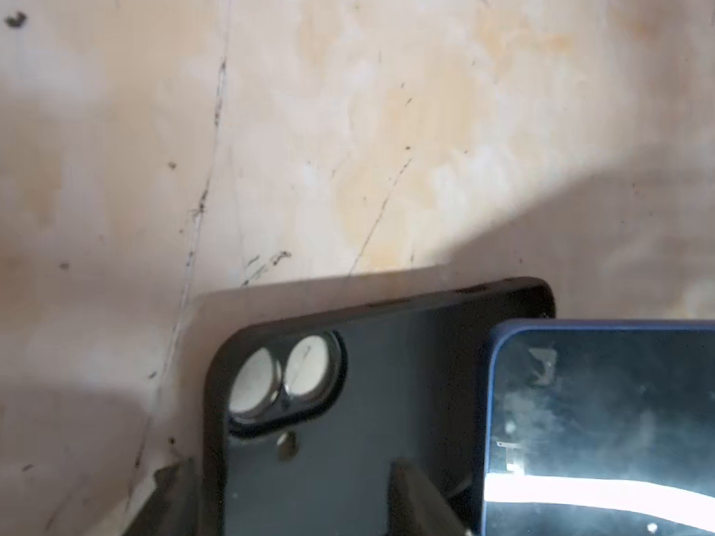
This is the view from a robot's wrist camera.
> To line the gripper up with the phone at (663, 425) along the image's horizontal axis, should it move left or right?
right
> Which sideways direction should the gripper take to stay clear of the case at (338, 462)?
left
